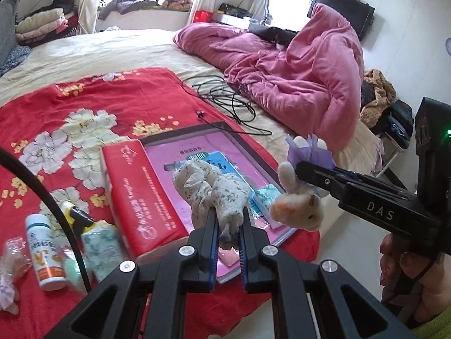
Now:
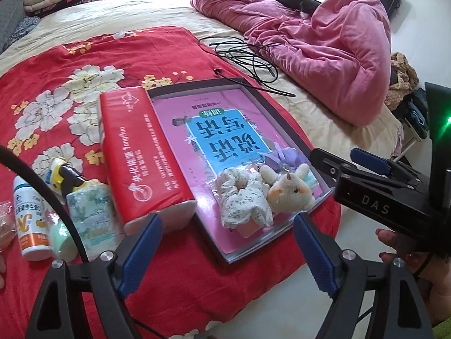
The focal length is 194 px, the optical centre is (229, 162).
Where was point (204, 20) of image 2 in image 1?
[187, 58]
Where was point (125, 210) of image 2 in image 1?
[137, 246]
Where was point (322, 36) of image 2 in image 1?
[296, 69]
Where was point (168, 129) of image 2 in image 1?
[161, 175]
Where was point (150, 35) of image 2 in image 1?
[137, 78]
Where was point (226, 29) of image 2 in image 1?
[207, 67]
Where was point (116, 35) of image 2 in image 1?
[105, 78]
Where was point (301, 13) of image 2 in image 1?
[277, 45]
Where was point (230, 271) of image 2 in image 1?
[222, 291]
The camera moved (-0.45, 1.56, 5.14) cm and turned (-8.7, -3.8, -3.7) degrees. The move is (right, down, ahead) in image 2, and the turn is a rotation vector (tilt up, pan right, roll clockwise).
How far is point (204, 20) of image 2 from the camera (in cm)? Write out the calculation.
In image 1: (187, 58)
Lens distortion: too large to triangulate
Estimated depth ≈ 76.4 cm
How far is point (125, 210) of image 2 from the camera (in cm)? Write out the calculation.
In image 1: (137, 246)
Lens distortion: too large to triangulate
Estimated depth ≈ 14.1 cm
